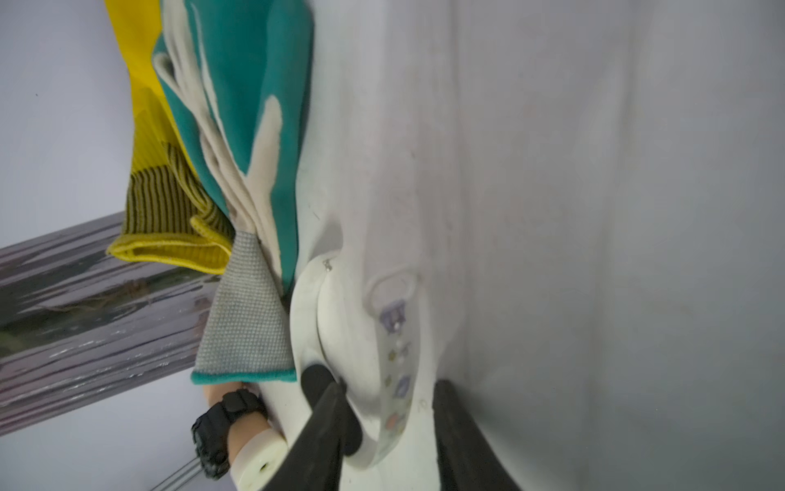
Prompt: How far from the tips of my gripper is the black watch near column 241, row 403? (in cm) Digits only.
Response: 27.6

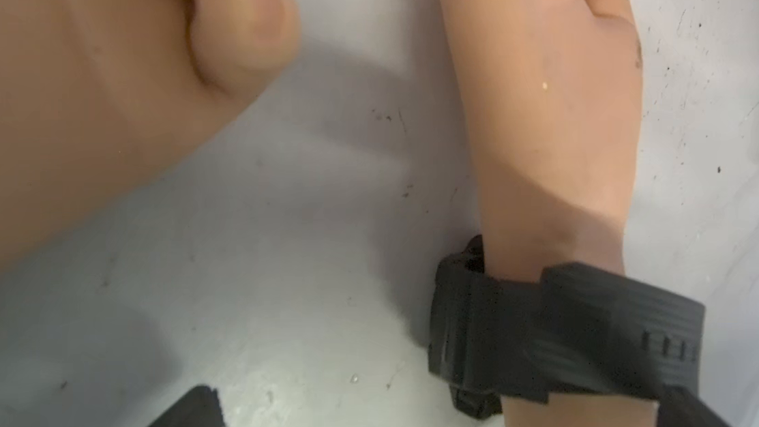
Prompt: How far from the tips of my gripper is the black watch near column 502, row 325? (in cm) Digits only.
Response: 2.9

